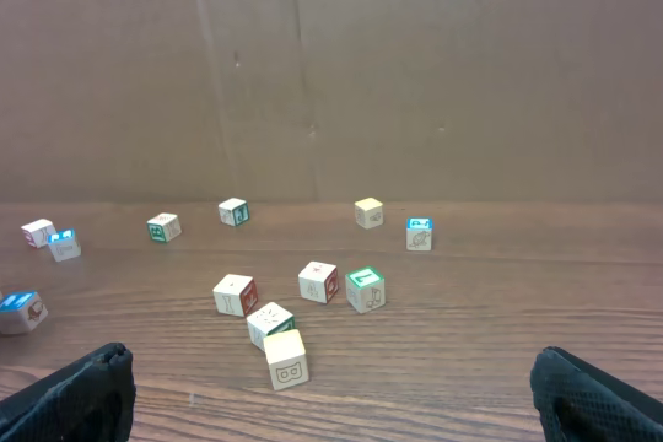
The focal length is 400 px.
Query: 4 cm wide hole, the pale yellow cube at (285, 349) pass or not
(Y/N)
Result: Y
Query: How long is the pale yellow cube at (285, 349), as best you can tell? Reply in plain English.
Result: I'd say 4.2 cm.
